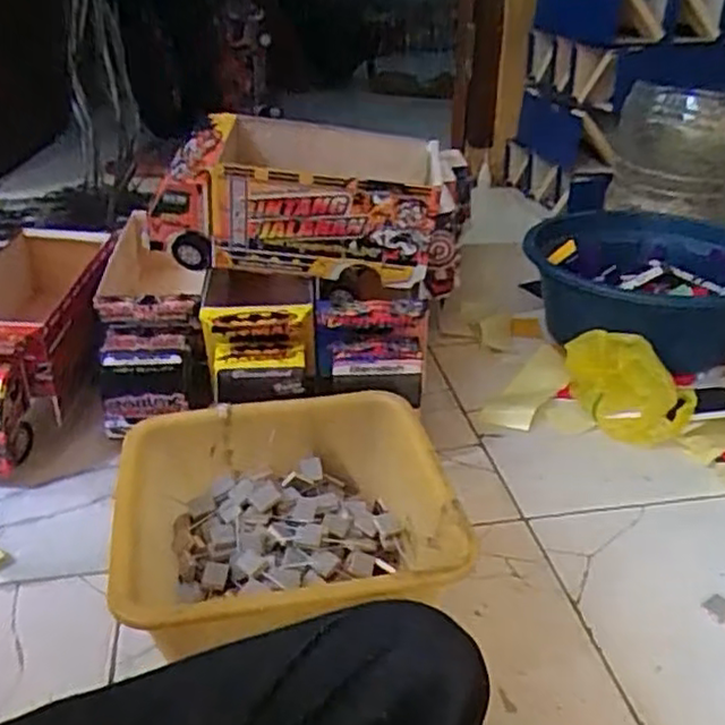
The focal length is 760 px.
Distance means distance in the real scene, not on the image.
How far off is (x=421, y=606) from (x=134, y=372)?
46.2 centimetres

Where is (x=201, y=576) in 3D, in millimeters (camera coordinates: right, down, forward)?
(-143, 189, 669)

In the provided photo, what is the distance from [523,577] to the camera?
2.306 ft

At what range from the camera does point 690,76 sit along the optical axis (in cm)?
145.5

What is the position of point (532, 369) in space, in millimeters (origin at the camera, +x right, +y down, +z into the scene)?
(232, 10, 1028)

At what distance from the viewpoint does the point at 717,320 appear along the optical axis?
94.6 cm

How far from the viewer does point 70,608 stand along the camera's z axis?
0.683m

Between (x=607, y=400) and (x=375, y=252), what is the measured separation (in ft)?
1.095

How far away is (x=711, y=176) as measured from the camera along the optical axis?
1.250 m

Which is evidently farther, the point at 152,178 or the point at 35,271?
the point at 152,178

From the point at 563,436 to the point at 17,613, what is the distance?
603 mm

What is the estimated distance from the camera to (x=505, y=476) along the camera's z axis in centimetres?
84.4

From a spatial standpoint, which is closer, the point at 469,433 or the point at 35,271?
the point at 469,433

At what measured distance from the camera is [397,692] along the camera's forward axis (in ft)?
1.470

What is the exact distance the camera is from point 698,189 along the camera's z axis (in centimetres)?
126.3

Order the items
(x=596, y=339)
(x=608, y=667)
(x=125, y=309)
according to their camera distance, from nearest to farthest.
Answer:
(x=608, y=667) → (x=125, y=309) → (x=596, y=339)

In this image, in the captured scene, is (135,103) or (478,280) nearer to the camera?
(478,280)

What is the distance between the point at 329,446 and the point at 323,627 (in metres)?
0.279

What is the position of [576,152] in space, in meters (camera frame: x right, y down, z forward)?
(0.456, -0.449, 1.615)

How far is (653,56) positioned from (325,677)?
131.2cm

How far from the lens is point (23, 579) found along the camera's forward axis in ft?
2.305

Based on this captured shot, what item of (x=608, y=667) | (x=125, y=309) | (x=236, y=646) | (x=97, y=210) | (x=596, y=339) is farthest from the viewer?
(x=97, y=210)

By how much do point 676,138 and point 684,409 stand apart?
0.593 meters
